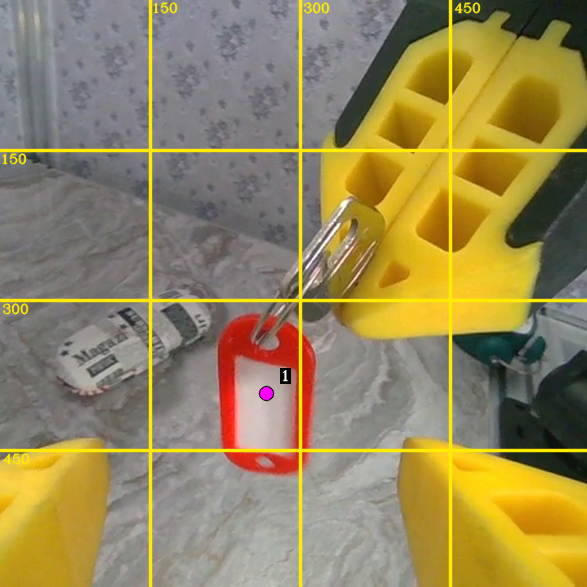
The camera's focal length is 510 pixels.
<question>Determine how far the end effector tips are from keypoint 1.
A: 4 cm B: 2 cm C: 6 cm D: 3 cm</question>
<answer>B</answer>
